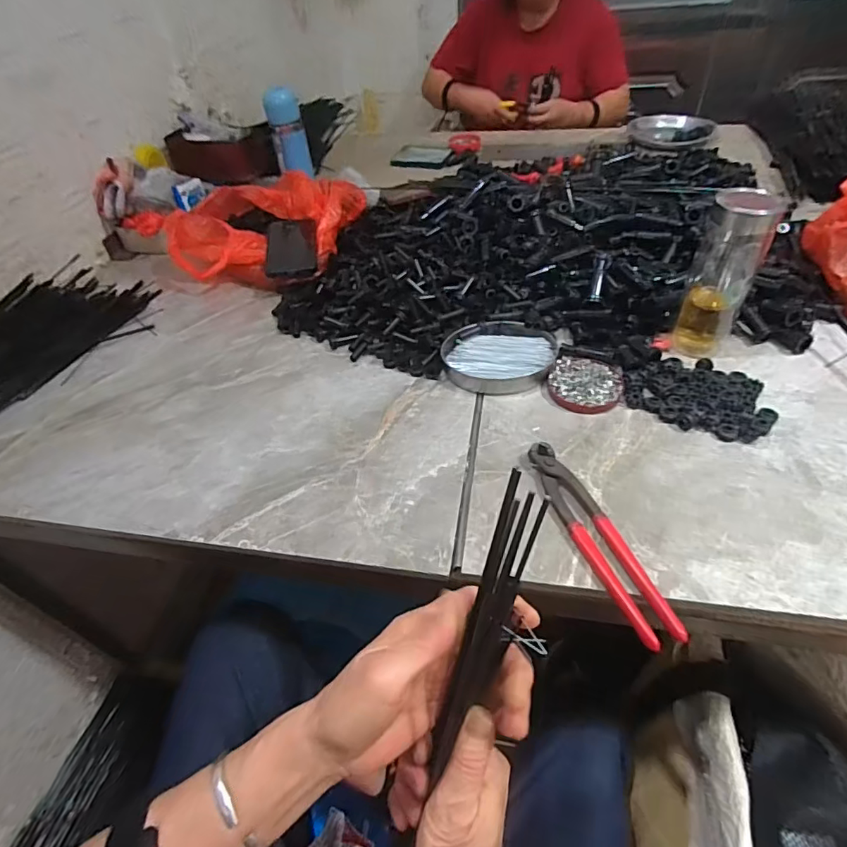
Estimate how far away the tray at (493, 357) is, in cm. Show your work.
Endpoints: (440, 355), (557, 355)
True span: about 14.3 cm
Span in the image = 557 - 440 = 117 px
Focal length: about 490 px
Depth = focal length * true span / span in the image = 490 * 14.3 / 117 = 59.9 cm
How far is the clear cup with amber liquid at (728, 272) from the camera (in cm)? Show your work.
Endpoints: (756, 189), (684, 356)
True span: about 20.4 cm
Span in the image = sqrt((756 - 684)^2 + (356 - 189)^2) = 182 px
Depth = focal length * true span / span in the image = 490 * 20.4 / 182 = 54.9 cm
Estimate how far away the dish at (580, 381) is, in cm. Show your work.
Endpoints: (546, 385), (623, 386)
True span: about 9.0 cm
Span in the image = sqrt((623 - 546)^2 + (386 - 385)^2) = 77 px
Depth = focal length * true span / span in the image = 490 * 9.0 / 77 = 57.3 cm
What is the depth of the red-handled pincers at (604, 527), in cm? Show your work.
Endpoints: (537, 443), (676, 642)
True span: about 21.1 cm
Span in the image = sqrt((676 - 537)^2 + (642 - 443)^2) = 243 px
Depth = focal length * true span / span in the image = 490 * 21.1 / 243 = 42.5 cm
